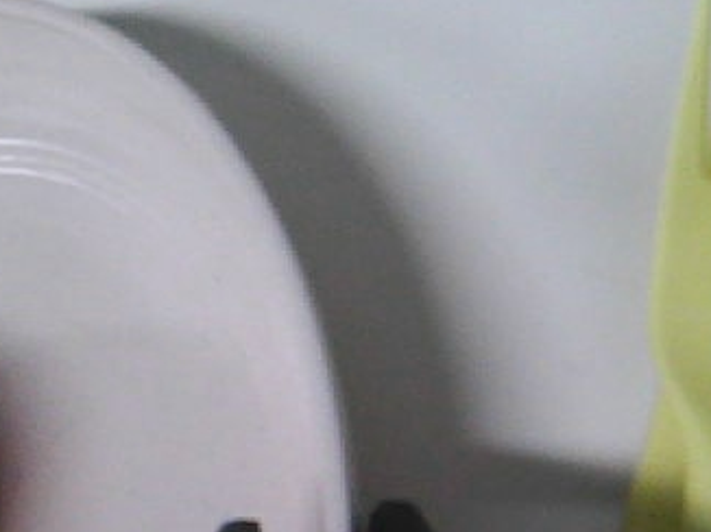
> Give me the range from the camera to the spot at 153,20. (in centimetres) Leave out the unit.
18.1
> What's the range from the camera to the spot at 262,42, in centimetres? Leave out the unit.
16.8
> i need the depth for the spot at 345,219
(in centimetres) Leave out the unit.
15.0
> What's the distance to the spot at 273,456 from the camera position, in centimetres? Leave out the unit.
13.6
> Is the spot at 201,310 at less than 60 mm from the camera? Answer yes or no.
No.
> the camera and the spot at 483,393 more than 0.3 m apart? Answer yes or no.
No.
